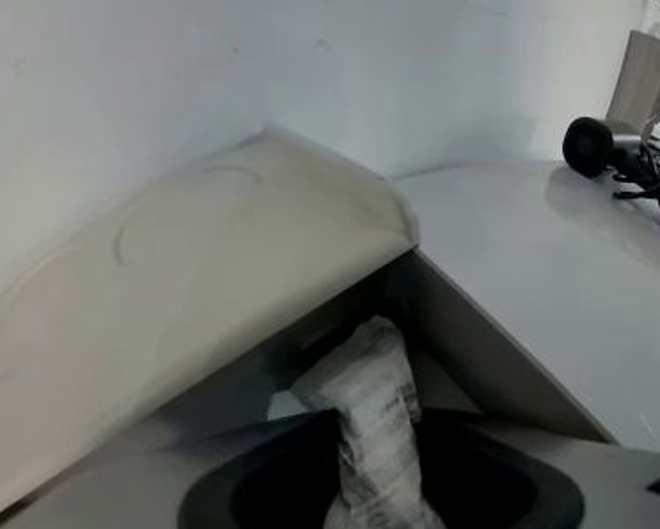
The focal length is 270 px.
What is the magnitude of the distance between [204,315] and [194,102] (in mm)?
140

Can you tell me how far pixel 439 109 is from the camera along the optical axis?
246mm

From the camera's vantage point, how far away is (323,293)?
8.9 cm

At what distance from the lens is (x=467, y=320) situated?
89 millimetres

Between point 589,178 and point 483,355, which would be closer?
point 483,355

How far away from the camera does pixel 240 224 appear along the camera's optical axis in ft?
0.387

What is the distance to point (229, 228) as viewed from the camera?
117 mm

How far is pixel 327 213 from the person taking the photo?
0.372 feet

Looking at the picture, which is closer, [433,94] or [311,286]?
[311,286]

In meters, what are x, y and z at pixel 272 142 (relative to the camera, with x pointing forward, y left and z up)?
(0.178, 0.041, 0.083)

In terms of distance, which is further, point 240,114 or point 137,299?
point 240,114

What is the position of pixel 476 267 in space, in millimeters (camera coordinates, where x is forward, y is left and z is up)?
(161, -97, -1)

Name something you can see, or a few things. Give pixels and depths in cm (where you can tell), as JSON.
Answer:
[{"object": "crinkled white packet", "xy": [384, 496]}, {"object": "raised lid", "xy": [151, 307], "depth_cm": 9.2}]

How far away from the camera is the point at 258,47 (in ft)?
0.484

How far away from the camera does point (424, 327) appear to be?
11.4 cm

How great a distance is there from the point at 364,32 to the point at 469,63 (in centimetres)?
13.8

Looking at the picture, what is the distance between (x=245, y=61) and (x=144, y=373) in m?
0.177

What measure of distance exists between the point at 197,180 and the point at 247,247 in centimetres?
8.0
